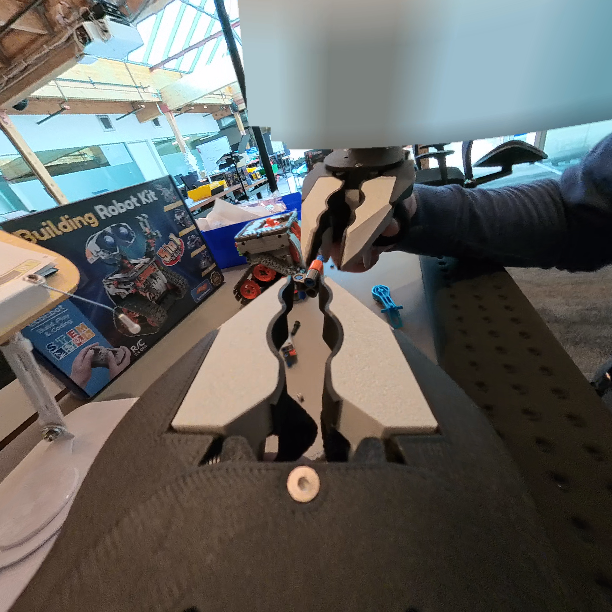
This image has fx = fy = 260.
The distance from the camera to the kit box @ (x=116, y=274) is 38.0 cm.
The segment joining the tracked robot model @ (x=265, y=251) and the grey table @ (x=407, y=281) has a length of 23.7 cm.
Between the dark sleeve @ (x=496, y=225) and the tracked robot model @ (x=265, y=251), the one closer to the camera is the dark sleeve.
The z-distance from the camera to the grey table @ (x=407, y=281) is 39.9 cm.
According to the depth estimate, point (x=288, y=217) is 45.1 cm from the camera.
